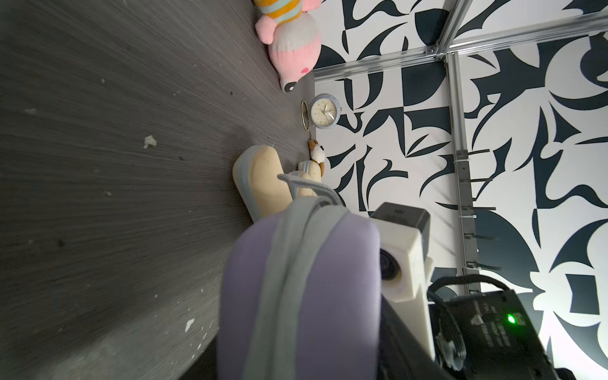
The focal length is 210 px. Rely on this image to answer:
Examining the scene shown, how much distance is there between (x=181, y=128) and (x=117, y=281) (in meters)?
0.124

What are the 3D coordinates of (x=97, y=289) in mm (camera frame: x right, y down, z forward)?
(-134, 63, 134)

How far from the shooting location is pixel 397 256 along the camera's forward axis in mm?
104

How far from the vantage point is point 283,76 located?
0.408 meters

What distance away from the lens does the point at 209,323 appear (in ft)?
0.733

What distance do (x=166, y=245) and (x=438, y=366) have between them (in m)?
0.199

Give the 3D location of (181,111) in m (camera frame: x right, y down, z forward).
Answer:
(-0.122, -0.063, 0.202)

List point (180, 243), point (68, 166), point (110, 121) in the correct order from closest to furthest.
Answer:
point (68, 166), point (110, 121), point (180, 243)

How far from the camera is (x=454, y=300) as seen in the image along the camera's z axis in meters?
0.170

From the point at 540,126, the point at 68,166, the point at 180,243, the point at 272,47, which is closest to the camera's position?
the point at 68,166

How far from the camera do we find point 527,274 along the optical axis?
0.592 metres

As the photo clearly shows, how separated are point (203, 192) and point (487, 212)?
0.759m

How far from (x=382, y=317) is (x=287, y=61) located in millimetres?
392

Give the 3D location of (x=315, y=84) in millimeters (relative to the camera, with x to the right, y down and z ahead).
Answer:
(21, -354, 815)

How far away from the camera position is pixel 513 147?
62.5 cm

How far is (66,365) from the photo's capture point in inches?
4.70

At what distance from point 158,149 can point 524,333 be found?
11.66 inches

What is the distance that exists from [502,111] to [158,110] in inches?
33.74

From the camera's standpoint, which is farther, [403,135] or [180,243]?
[403,135]

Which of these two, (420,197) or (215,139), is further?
(420,197)

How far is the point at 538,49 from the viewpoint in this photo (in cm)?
62.8

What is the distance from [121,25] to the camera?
0.504 feet
